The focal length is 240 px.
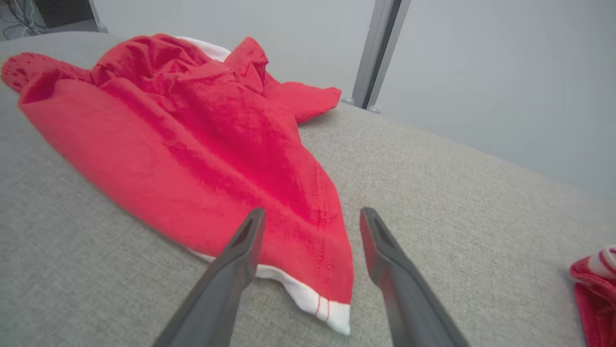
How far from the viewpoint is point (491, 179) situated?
240mm

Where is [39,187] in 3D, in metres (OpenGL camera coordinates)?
(-0.178, 0.004, -0.150)

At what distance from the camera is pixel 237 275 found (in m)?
0.076

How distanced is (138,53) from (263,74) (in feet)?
0.390

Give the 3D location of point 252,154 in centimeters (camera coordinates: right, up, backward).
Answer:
(-3.9, 2.7, -16.8)

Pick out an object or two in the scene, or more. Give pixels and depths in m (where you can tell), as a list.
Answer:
- red-and-white cloth (594, 288)
- garment (192, 135): 0.179 m

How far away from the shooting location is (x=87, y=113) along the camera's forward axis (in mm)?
157

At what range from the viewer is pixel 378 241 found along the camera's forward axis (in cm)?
8.4

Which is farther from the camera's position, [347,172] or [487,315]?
[347,172]

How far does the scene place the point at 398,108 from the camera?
0.591m

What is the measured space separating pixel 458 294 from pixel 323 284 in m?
0.088

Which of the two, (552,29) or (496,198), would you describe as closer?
(496,198)

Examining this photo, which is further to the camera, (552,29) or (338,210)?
(552,29)

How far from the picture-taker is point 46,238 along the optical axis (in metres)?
0.129

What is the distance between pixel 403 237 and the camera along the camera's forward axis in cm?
16.4

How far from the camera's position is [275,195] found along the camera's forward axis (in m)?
0.159

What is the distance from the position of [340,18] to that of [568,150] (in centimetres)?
56.8

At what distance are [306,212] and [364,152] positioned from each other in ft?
0.365
